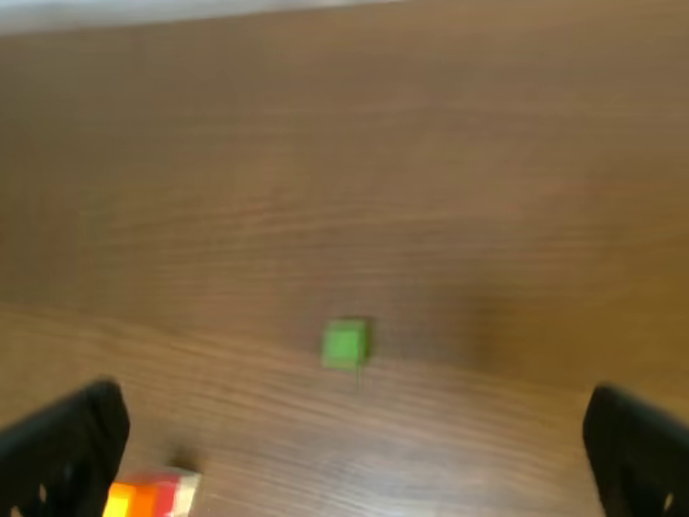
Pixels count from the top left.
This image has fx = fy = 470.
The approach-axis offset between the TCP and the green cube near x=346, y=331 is 20.3 centimeters.
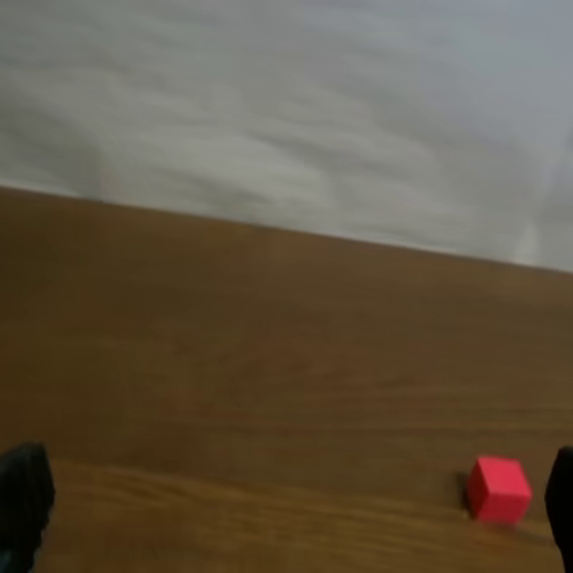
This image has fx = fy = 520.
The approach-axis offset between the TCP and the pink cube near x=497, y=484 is 15.4 centimeters.
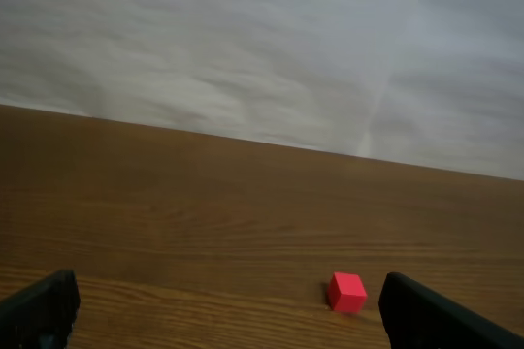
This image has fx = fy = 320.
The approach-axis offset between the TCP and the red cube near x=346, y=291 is 15.5 centimeters.
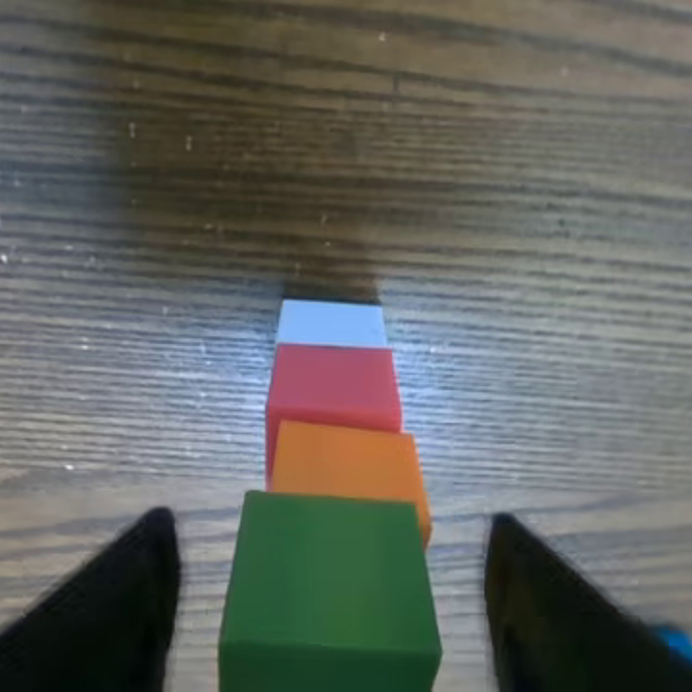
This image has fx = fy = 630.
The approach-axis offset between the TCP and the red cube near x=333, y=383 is 3.6 centimeters.
